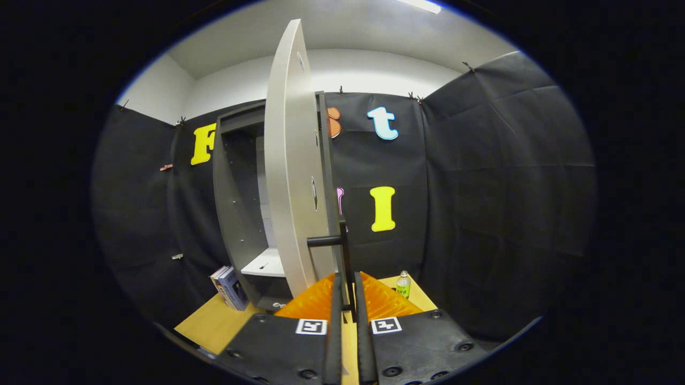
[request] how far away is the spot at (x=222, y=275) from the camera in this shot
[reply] Somewhere near 20.6 inches.
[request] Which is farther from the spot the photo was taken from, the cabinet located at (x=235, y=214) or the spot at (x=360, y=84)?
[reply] The spot at (x=360, y=84) is the more distant one.
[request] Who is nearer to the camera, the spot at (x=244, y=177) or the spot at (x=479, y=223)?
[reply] The closer one is the spot at (x=244, y=177).
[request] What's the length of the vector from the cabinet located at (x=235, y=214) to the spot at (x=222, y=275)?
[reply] 14.2 inches
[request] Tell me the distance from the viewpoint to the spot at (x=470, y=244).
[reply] Roughly 29.6 inches.
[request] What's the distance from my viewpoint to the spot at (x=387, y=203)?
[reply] About 41.3 inches.
